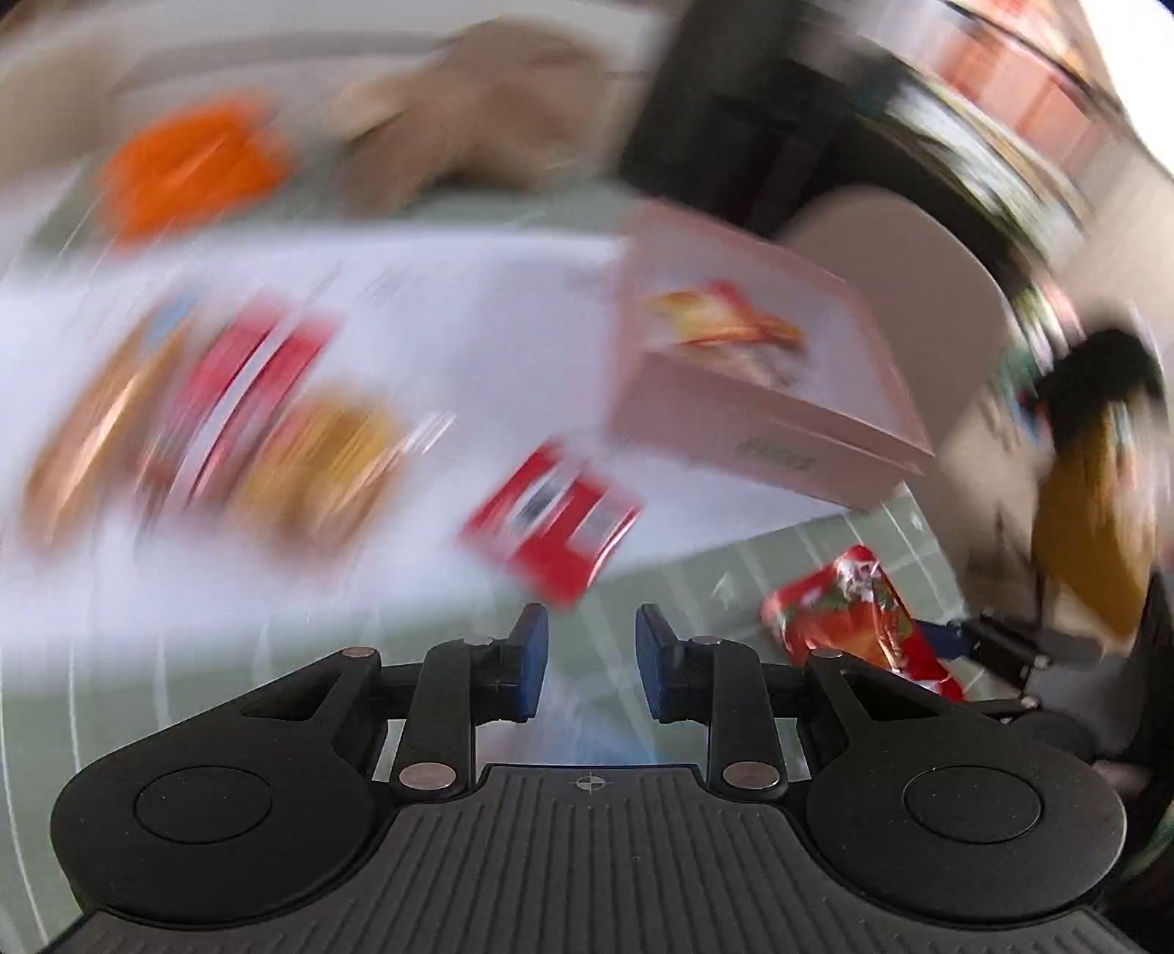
What's the range from the camera to the brown plush toy in inches? Round it. Answer in JSON. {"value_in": 15}
Find the distance between the pink box and the camera. In inches, please. Round it. Answer in JSON. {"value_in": 11}
please estimate depth for the small red snack packet seen at (556,521)
In inches, please. Round it. Answer in JSON. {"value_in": 10}
